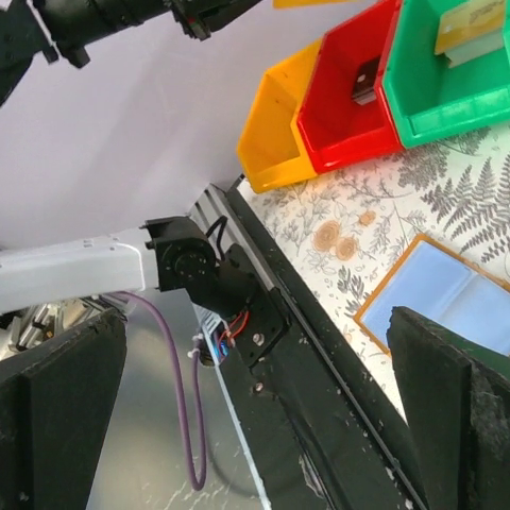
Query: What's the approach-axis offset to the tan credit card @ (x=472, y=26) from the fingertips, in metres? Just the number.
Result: 0.384
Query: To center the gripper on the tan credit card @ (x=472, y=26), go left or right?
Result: right
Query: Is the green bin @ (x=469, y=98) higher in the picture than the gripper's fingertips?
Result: yes
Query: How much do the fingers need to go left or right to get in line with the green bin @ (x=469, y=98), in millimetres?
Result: right by 181
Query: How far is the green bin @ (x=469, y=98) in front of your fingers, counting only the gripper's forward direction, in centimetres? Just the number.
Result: 27.8
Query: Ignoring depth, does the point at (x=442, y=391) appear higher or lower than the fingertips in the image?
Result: lower
